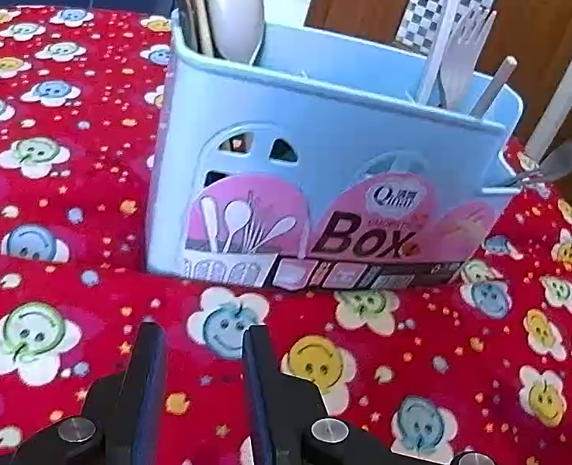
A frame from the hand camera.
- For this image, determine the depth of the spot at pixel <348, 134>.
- 18.2 centimeters
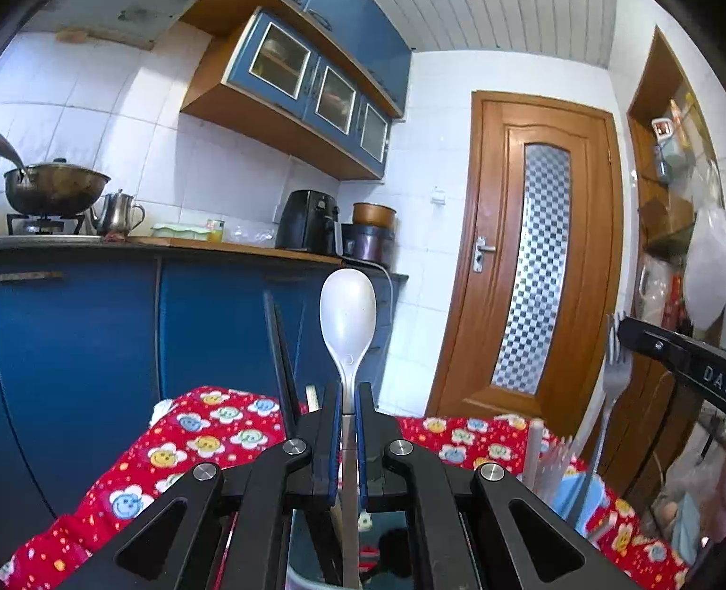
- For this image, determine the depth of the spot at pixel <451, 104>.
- 140.1 centimeters
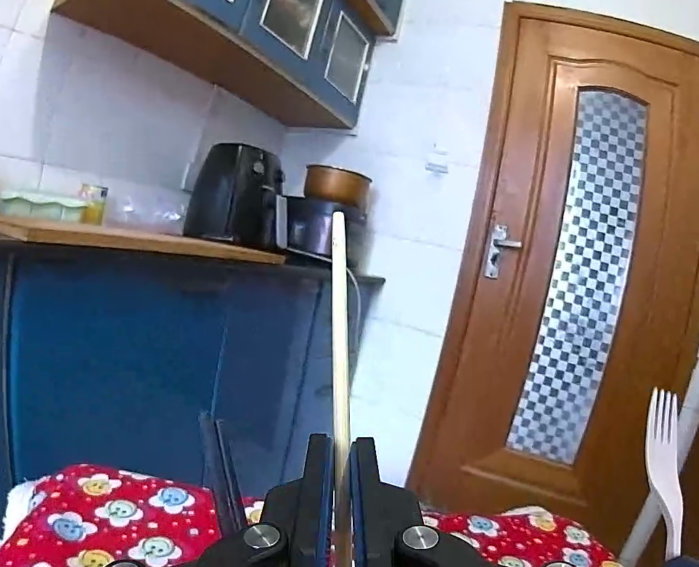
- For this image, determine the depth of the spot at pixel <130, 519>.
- 30.5 centimeters
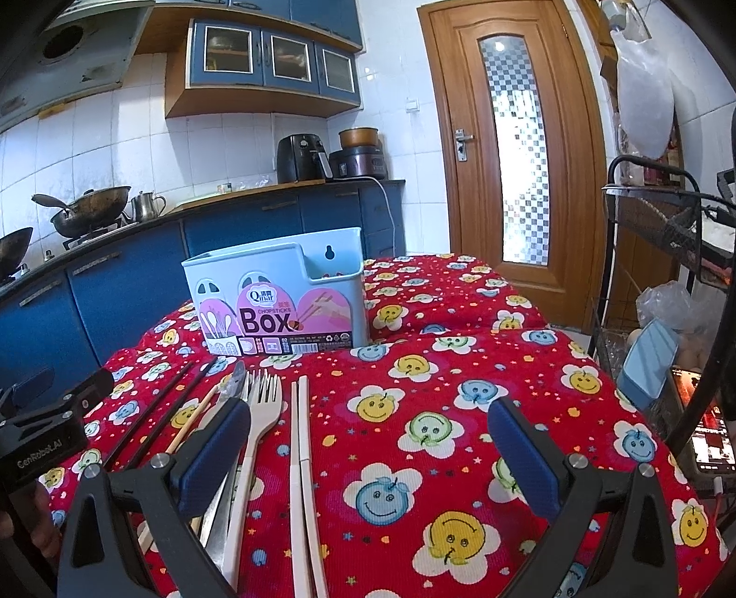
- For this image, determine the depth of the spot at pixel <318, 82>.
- 121.0 centimeters
